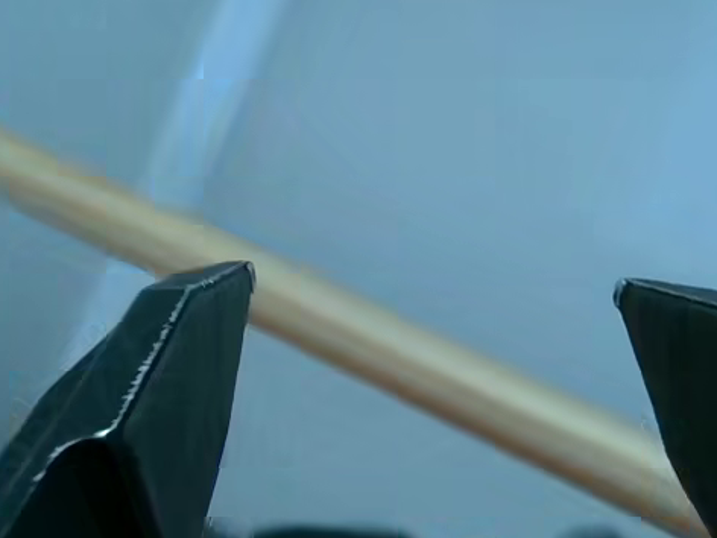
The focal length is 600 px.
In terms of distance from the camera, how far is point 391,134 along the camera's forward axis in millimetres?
862

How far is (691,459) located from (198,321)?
0.07 metres

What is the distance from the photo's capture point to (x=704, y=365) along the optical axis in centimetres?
7.7

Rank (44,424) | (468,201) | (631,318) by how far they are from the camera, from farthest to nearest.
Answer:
(468,201)
(631,318)
(44,424)

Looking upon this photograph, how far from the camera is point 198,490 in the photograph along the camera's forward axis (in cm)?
7.6

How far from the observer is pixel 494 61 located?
83.1 centimetres

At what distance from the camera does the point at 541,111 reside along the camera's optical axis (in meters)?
0.81

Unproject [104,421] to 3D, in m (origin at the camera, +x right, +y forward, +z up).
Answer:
(-0.024, 0.059, -0.015)

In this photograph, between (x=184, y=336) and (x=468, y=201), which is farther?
(x=468, y=201)

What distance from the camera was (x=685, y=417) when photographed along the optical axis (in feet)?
0.27

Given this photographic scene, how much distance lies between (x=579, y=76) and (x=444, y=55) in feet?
0.63

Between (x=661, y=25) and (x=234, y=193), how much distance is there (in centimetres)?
66.5

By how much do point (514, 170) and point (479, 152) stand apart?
5.5 centimetres

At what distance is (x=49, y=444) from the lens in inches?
2.30

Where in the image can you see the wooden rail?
[369,339]

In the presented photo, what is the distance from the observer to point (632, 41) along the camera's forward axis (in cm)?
79.7

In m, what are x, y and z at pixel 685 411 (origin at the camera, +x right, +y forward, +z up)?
(0.046, 0.082, -0.020)
